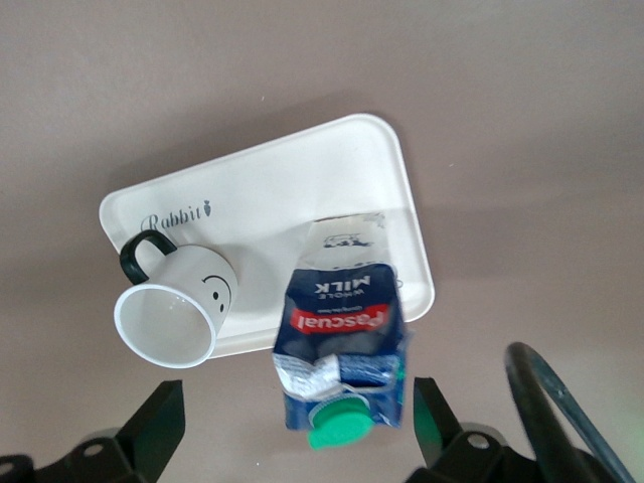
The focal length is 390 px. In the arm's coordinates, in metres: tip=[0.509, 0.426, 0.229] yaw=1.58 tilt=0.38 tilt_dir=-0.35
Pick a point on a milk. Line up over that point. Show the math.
Milk: pixel (342, 326)
Going straight down, the gripper lands at: (343, 198)
Offset right in the image ≈ 0.014 m
Offset up in the image ≈ -0.010 m
Image right, in the arm's axes = (cos(yaw), sin(yaw)) = (cos(1.58), sin(1.58)) = (-0.009, 1.000)
Image up, in the arm's axes = (-sin(yaw), cos(yaw)) = (-1.000, -0.009)
Move = offset right * image right + offset up * image up = 0.014 * (-0.009, 1.000) + (-0.010) * (-1.000, -0.009) = (0.010, 0.014) m
Target = tip + move = (0.509, 0.426) + (0.010, 0.014) = (0.519, 0.440) m
Length of the move = sqrt(0.010^2 + 0.014^2) = 0.017 m
Already lined up (within 0.02 m)? 0.017 < 0.02, so yes
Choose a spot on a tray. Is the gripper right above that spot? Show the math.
Tray: pixel (283, 192)
Going straight down, the gripper lands at: (343, 198)
Offset right in the image ≈ -0.057 m
Offset up in the image ≈ 0.004 m
Image right, in the arm's axes = (cos(yaw), sin(yaw)) = (cos(1.58), sin(1.58)) = (-0.009, 1.000)
Image up, in the arm's axes = (-sin(yaw), cos(yaw)) = (-1.000, -0.009)
Move = offset right * image right + offset up * image up = -0.057 * (-0.009, 1.000) + 0.004 * (-1.000, -0.009) = (-0.003, -0.057) m
Target = tip + move = (0.509, 0.426) + (-0.003, -0.057) = (0.506, 0.369) m
Length of the move = sqrt((-0.003)^2 + (-0.057)^2) = 0.057 m
Lined up (within 0.02 m)? 0.057 >= 0.02, so no
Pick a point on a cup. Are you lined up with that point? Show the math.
Cup: pixel (176, 307)
Going straight down, the gripper lands at: (343, 198)
Offset right in the image ≈ -0.169 m
Offset up in the image ≈ -0.113 m
Image right, in the arm's axes = (cos(yaw), sin(yaw)) = (cos(1.58), sin(1.58)) = (-0.009, 1.000)
Image up, in the arm's axes = (-sin(yaw), cos(yaw)) = (-1.000, -0.009)
Move = offset right * image right + offset up * image up = -0.169 * (-0.009, 1.000) + (-0.113) * (-1.000, -0.009) = (0.115, -0.168) m
Target = tip + move = (0.509, 0.426) + (0.115, -0.168) = (0.624, 0.258) m
Length of the move = sqrt(0.115^2 + (-0.168)^2) = 0.204 m
Lined up (within 0.02 m)? 0.204 >= 0.02, so no
